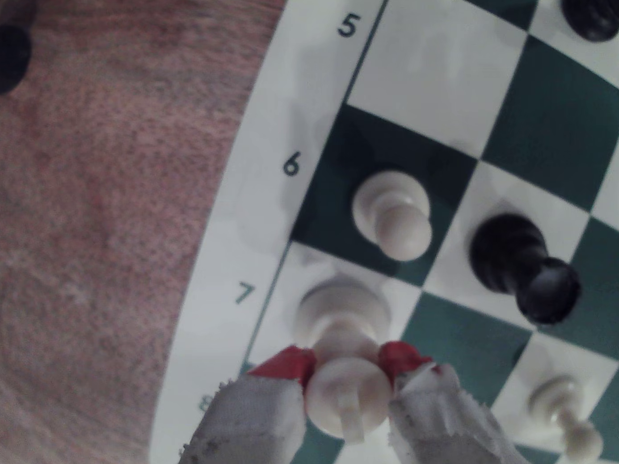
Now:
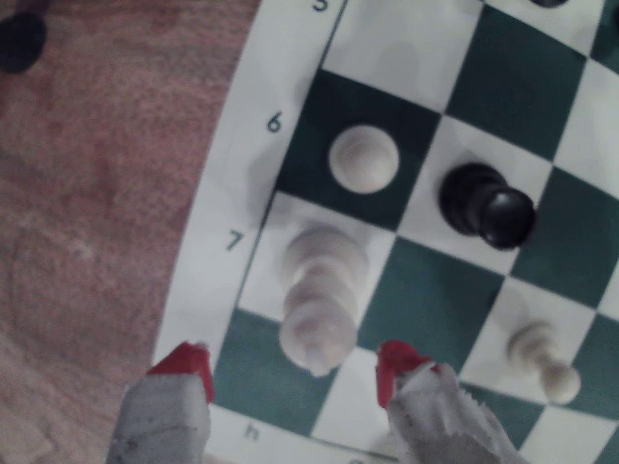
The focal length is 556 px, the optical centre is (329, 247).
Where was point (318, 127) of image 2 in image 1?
[341, 171]
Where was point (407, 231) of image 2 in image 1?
[434, 286]
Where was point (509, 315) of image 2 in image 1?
[533, 370]
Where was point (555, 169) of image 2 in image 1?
[592, 220]
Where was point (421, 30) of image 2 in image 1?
[459, 63]
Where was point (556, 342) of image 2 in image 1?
[580, 397]
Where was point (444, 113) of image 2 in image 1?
[480, 159]
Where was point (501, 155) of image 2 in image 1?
[538, 205]
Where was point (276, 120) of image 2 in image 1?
[293, 161]
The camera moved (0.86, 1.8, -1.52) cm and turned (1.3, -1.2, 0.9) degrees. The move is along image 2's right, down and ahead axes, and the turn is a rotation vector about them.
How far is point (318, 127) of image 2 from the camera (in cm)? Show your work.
Same point in image 1: (341, 171)
Lens distortion: small
Without the rotation = (341, 171) rotated by (-1.3, 1.2, -0.9) degrees = (352, 183)
Parallax in y = 183 − 127 = 56 px
Pixels from centre = 183 − 247 = -64 px
Depth = (focal length × move down − pixels from centre × move ahead) / parallax = (556 × 1.8 − (-64) × (-1.52)) / 56 = (1000.8 − 97.28) / 56 = 903.52 / 56 = 16.1 cm
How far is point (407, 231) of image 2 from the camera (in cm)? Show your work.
Same point in image 1: (434, 286)
Lens distortion: small
Without the rotation = (434, 286) rotated by (-1.3, 1.2, -0.9) degrees = (447, 297)
Parallax in y = 297 − 231 = 66 px
Pixels from centre = 297 − 247 = 50 px
Depth = (focal length × move down − pixels from centre × move ahead) / parallax = (556 × 1.8 − 50 × (-1.52)) / 66 = (1000.8 − (-76)) / 66 = 1076.8 / 66 = 16.3 cm
